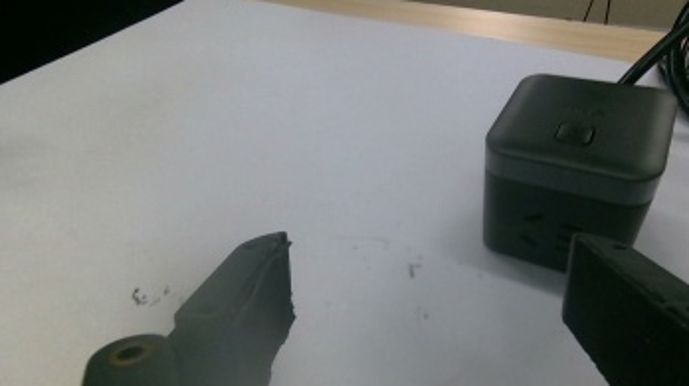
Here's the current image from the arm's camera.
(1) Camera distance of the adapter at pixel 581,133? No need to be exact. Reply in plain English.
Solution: The estimated depth of the adapter at pixel 581,133 from the camera is 15 cm.
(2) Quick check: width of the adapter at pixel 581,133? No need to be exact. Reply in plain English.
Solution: Edge to edge, the adapter at pixel 581,133 spans 6 cm.
